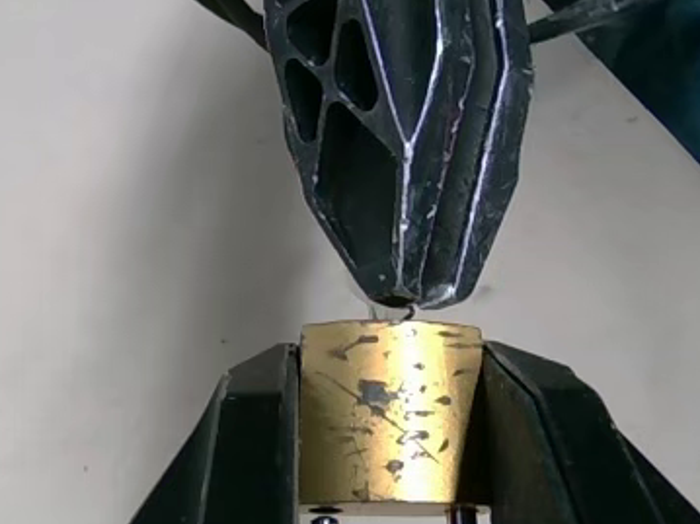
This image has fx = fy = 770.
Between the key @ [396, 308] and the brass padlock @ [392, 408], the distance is 1.2 cm.
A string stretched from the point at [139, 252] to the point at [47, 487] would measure 8.9 cm.
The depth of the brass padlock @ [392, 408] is 9.5 cm.
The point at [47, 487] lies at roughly 21.0 cm from the camera.
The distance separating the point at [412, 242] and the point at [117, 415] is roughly 16.4 cm.
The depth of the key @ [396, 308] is 9.5 cm.
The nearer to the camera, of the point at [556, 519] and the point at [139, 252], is the point at [556, 519].
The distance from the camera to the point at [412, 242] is 9.0 cm.
